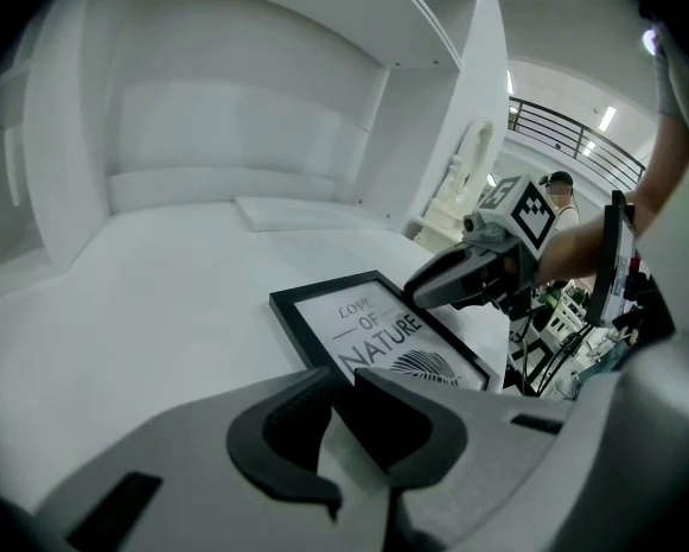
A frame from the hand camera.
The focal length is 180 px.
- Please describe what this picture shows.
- A wide-angle view shows gripper jaws in the foreground and a second hand-held gripper reaching towards a dark-framed print on a white surface, with a person and a railing in the background.
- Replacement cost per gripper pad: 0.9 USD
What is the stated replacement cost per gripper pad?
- The stated replacement cost is 0.9 USD per gripper pad.
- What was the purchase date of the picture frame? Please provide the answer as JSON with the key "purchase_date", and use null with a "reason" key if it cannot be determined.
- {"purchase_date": null, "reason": "The purchase date cannot be determined from the photo."}
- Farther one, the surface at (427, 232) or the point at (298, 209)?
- The surface at (427, 232)
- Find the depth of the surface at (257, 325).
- 5.6 inches
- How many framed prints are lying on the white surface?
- One framed print.
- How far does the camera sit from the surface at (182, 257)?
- 7.0 inches
